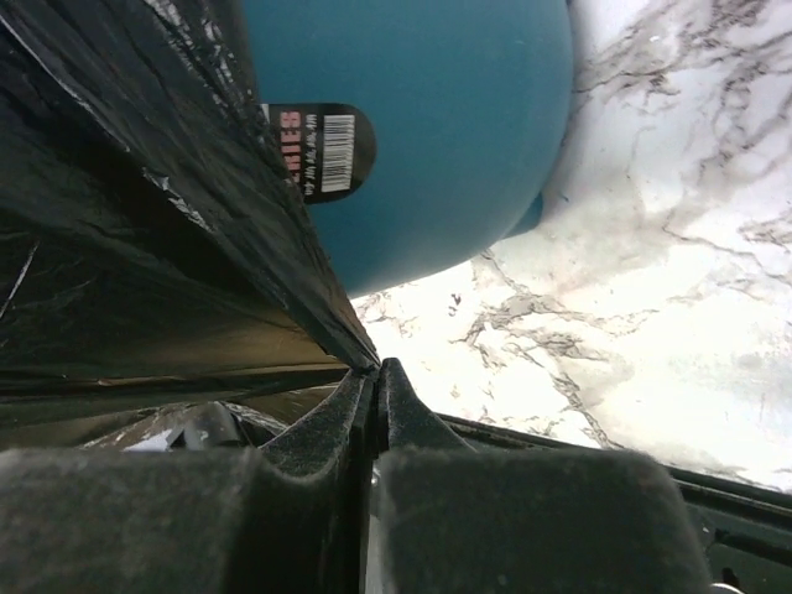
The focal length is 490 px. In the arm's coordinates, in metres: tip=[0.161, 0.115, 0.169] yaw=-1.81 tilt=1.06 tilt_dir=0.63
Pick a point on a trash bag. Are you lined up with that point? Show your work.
Trash bag: pixel (103, 229)
Where the gripper would land, going straight down: (647, 283)
Error right in the image ≈ -0.011 m
Error up in the image ≈ 0.046 m
Image right, in the arm's axes = (cos(yaw), sin(yaw)) = (cos(-1.81), sin(-1.81)) = (-0.237, -0.972)
Image up, in the arm's axes = (-sin(yaw), cos(yaw)) = (0.972, -0.237)
Move = error right × image right + error up × image up = -0.011 × (-0.237, -0.972) + 0.046 × (0.972, -0.237) = (0.047, 0.000) m
Target = tip + move = (0.161, 0.115) + (0.047, 0.000) = (0.208, 0.115) m
Distance to move = √(0.047² + 0.000²) = 0.047 m
Lined up (within 0.02 m)? 0.047 ≥ 0.02, so no
